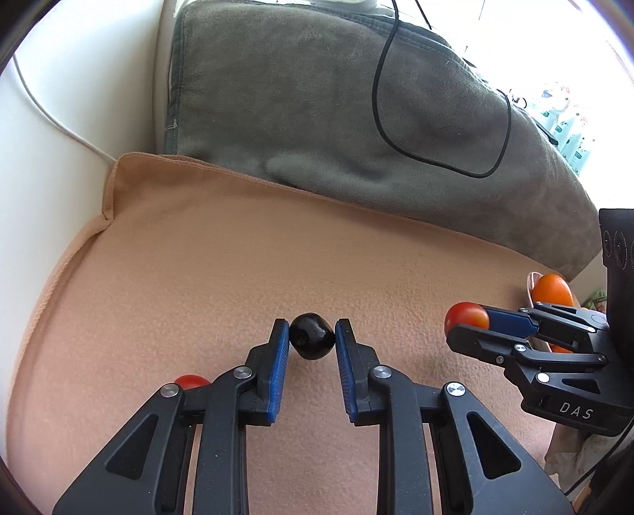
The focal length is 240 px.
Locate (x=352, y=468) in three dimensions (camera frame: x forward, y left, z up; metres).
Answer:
(0.097, -0.021, -0.112)

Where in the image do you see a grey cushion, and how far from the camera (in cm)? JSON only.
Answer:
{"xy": [357, 119], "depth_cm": 18.4}

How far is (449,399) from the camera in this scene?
0.201 feet

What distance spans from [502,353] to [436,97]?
0.654 feet

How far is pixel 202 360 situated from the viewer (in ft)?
0.395

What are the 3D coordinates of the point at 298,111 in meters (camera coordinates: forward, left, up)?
(0.189, 0.013, 0.137)

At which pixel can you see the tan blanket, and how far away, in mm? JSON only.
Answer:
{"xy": [238, 258], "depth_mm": 175}

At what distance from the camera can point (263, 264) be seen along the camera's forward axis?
17.7 cm

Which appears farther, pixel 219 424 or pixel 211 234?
pixel 211 234

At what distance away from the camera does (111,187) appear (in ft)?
0.504

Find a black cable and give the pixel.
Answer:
[384, 136]

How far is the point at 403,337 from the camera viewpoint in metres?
0.164

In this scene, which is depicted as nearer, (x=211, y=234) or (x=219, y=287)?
(x=219, y=287)

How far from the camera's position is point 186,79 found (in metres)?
0.156

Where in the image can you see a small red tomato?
(192, 381)

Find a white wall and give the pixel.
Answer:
(60, 99)

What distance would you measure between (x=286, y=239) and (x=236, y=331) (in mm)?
90

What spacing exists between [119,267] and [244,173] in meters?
0.146

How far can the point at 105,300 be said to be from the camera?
0.120 metres

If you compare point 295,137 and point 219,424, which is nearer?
point 219,424

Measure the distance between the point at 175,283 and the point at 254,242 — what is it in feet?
0.232

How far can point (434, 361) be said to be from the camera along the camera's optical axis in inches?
6.10

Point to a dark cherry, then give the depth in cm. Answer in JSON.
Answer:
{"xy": [311, 336], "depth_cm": 11.6}
